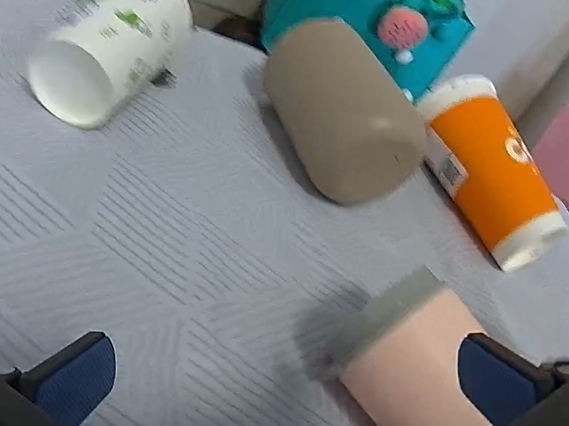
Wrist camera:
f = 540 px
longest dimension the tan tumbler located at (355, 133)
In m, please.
about 0.12 meters

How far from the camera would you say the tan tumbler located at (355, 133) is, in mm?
about 280 millimeters

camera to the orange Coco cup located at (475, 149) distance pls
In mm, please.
about 364 millimeters

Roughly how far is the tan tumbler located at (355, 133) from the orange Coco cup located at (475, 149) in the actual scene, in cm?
about 13 centimeters

